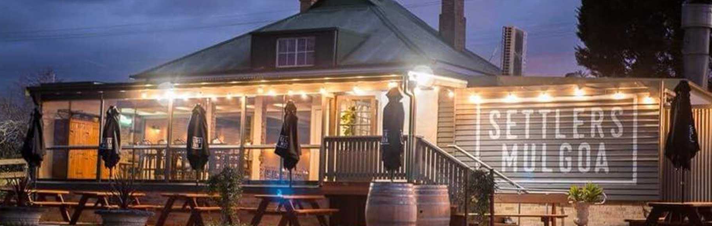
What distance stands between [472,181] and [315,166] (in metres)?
7.23

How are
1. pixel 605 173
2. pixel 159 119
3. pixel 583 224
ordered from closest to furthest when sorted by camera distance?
pixel 583 224 < pixel 605 173 < pixel 159 119

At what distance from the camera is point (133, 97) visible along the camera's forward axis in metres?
24.9

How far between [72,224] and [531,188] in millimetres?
8786

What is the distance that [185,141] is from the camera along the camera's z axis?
2545 cm

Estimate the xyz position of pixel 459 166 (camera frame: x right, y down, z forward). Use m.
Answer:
(1.76, 0.91, 19.99)

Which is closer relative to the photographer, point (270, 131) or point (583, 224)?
point (583, 224)

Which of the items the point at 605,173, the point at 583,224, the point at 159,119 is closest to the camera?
the point at 583,224

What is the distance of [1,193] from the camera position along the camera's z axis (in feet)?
104

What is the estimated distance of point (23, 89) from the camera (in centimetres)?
5878

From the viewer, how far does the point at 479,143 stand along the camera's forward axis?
23144 millimetres

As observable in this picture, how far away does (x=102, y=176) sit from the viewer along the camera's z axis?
84.3ft

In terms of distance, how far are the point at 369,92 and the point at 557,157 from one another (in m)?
3.95

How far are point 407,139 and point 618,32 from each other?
1901cm

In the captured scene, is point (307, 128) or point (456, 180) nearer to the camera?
point (456, 180)

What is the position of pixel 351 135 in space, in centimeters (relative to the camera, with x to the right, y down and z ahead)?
(-9, 45, 2345)

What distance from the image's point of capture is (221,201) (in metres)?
20.0

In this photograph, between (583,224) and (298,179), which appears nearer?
(583,224)

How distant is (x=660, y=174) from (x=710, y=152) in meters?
1.77

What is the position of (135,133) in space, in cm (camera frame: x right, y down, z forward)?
(-499, 47, 2646)

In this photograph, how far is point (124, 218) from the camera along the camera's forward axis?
15719 millimetres

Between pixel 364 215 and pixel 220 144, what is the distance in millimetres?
4593

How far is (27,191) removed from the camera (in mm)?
19785
